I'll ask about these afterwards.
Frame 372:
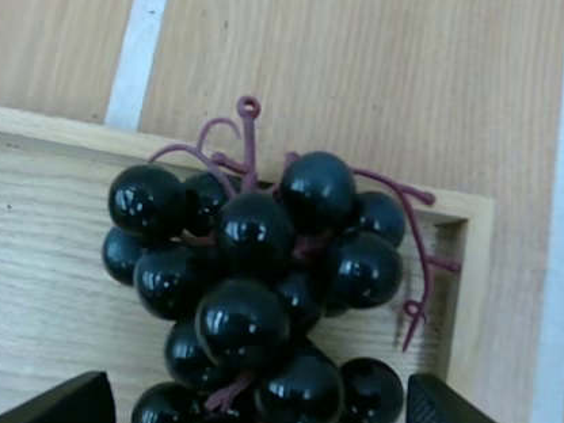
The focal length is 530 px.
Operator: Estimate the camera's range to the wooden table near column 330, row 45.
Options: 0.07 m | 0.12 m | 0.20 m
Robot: 0.20 m
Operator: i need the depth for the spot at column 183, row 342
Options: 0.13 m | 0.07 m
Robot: 0.13 m
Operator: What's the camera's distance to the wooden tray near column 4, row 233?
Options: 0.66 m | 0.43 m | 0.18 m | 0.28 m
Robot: 0.18 m
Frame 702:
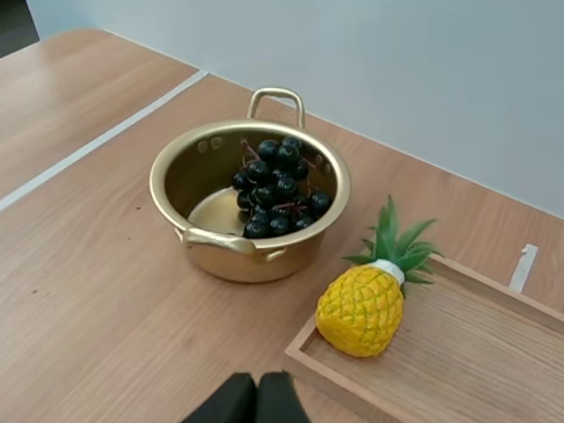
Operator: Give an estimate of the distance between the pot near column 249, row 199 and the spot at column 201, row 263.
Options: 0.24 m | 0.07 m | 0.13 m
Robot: 0.07 m
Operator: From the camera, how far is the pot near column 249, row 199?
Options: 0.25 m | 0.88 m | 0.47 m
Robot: 0.47 m
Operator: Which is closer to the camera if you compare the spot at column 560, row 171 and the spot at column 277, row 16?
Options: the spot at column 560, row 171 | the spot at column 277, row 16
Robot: the spot at column 560, row 171
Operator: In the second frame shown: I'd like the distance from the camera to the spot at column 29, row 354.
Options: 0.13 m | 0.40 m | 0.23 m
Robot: 0.40 m
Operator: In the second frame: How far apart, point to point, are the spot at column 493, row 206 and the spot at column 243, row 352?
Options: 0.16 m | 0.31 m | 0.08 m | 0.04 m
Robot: 0.31 m
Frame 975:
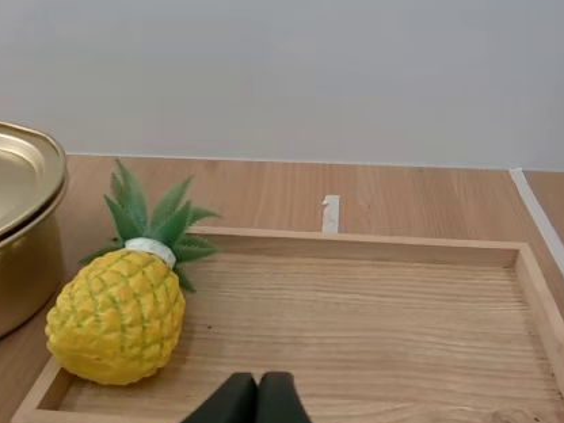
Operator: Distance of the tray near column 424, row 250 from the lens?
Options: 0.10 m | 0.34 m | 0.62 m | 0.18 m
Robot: 0.34 m
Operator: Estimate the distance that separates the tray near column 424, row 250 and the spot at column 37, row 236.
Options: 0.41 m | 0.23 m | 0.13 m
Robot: 0.23 m
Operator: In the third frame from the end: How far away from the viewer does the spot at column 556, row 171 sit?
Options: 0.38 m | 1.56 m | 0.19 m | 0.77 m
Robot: 0.19 m
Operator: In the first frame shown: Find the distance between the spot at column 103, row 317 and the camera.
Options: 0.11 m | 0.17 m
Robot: 0.17 m
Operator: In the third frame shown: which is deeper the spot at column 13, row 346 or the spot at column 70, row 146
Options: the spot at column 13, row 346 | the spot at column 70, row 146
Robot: the spot at column 70, row 146
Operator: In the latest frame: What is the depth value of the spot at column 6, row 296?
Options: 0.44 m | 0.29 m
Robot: 0.29 m
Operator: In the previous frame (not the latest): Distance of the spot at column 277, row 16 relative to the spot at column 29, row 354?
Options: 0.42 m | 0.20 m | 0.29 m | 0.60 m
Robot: 0.42 m
